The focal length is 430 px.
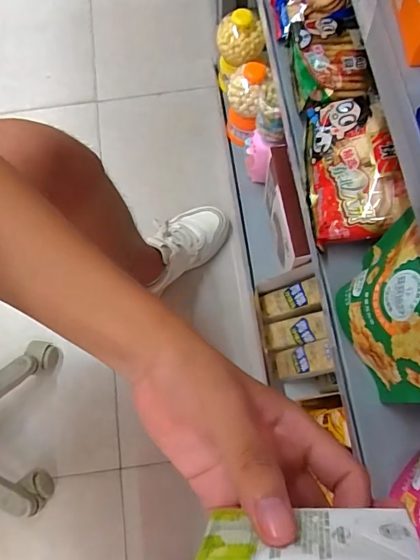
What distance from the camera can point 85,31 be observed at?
1.142 metres

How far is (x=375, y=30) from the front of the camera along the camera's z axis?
0.942ft

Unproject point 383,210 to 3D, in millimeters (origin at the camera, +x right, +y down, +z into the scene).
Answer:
(176, -70, 436)

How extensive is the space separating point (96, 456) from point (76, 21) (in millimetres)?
1087

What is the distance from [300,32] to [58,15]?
3.010 ft

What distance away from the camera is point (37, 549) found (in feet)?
2.358

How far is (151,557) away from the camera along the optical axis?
0.711m

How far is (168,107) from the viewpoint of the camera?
991 millimetres

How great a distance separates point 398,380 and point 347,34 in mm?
419

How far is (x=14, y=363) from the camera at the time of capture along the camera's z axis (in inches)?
28.86

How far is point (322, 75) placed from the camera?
0.507m

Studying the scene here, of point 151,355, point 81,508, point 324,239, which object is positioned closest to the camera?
point 151,355

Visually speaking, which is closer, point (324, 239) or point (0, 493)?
point (324, 239)

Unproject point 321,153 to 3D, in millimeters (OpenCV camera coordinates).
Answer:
(125, -141, 484)

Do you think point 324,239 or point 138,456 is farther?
point 138,456

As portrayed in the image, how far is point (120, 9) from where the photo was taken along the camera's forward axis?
45.54 inches

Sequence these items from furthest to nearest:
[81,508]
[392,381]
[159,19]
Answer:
[159,19]
[81,508]
[392,381]

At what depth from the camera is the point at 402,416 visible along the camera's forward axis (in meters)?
0.421

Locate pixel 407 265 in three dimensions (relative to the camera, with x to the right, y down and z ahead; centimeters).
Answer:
(16.1, -1.2, 34.9)

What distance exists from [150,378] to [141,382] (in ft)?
0.034

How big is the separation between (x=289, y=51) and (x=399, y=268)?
0.342 meters

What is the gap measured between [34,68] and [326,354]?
1.108m

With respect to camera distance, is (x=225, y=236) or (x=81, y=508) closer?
(x=81, y=508)
